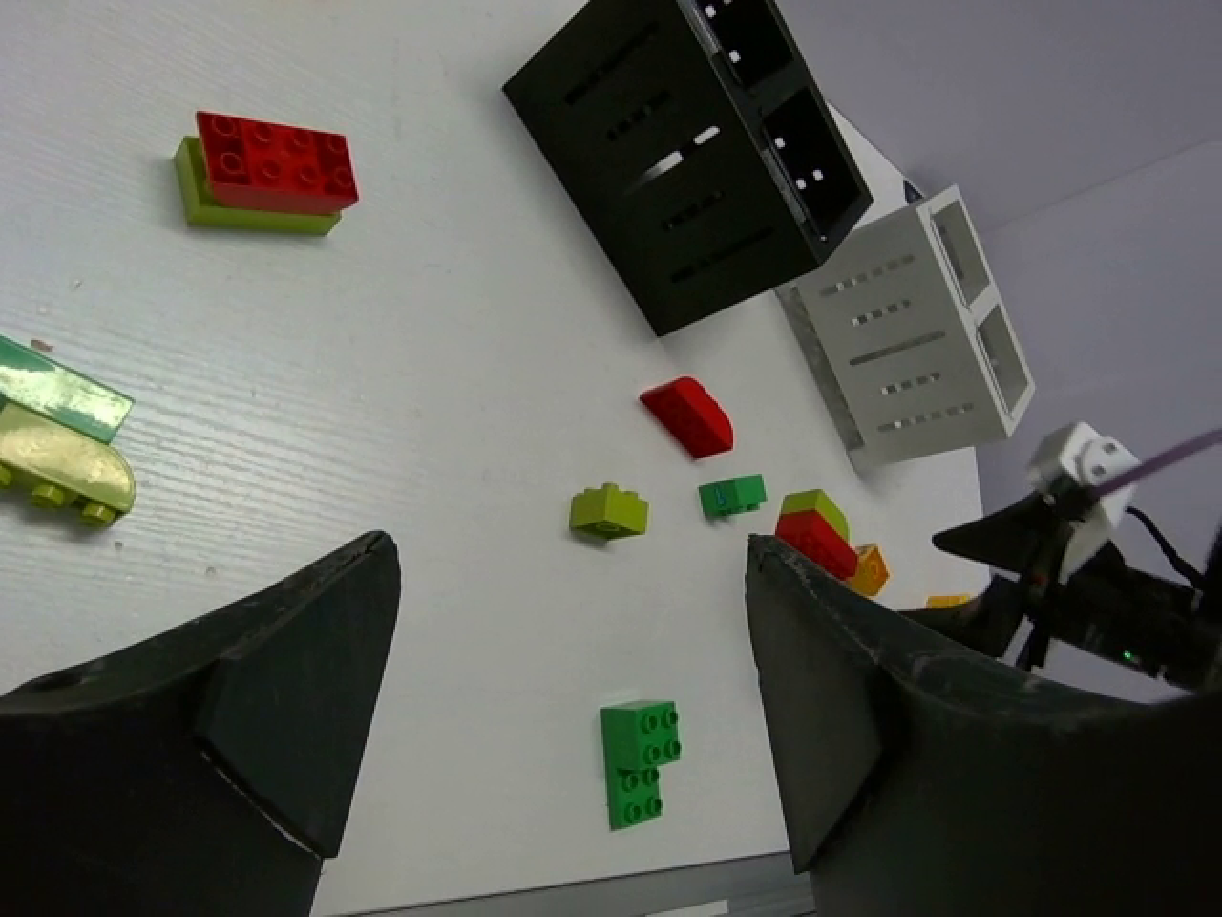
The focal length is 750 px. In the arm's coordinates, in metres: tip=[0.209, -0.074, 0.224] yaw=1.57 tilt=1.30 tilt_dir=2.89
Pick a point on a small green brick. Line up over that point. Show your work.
Small green brick: pixel (608, 511)
Going straight down, the gripper lands at: (220, 628)
Gap right in the picture: about 0.180 m
Gap up in the picture: about 0.075 m
Picture right, in the arm's axes = (cos(yaw), sin(yaw)) = (cos(1.57), sin(1.57)) = (0.001, 1.000)
Picture up, in the arm's axes = (-sin(yaw), cos(yaw)) = (-1.000, 0.001)
Move = gap right * picture right + gap up * picture up = 0.180 * (0.001, 1.000) + 0.075 * (-1.000, 0.001) = (-0.075, 0.180) m
New position = tip + move = (0.209, -0.074) + (-0.075, 0.180) = (0.134, 0.106) m
Distance to move = sqrt((-0.075)^2 + 0.180^2) = 0.195 m
Lined up before the move (within 0.02 m)? 0.195 >= 0.02, so no
